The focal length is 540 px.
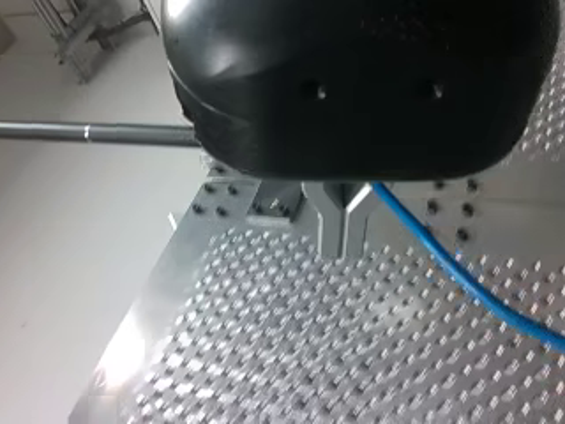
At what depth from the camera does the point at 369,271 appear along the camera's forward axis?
0.457 meters

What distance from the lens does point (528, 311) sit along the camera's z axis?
1.290ft

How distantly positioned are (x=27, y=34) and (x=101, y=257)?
1.428 metres

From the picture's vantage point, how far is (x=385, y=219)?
490 mm

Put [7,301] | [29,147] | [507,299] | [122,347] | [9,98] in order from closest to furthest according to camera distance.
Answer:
[507,299]
[122,347]
[7,301]
[29,147]
[9,98]

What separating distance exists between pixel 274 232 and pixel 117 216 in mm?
1369

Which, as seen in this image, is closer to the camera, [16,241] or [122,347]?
[122,347]

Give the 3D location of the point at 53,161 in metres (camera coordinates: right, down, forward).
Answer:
(-0.868, -0.190, 2.083)

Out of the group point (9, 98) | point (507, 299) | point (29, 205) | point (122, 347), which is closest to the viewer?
point (507, 299)

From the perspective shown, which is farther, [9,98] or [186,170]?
[9,98]

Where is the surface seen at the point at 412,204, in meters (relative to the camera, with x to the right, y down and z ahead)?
(0.120, -0.007, 0.494)

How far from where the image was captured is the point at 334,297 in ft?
1.474

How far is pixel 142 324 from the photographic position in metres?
0.490

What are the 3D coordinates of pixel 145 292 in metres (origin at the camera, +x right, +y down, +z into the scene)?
(-0.131, 0.077, 0.515)

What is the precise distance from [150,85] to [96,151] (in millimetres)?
344

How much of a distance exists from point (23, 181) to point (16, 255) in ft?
1.295

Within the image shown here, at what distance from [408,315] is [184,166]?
4.950 feet

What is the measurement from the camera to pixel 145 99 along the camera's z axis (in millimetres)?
2116

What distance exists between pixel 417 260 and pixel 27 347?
136.1 centimetres

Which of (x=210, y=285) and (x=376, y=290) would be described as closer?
(x=376, y=290)

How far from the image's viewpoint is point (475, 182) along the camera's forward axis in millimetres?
489

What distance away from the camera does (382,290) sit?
0.441m

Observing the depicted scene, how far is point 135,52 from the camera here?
2380 millimetres
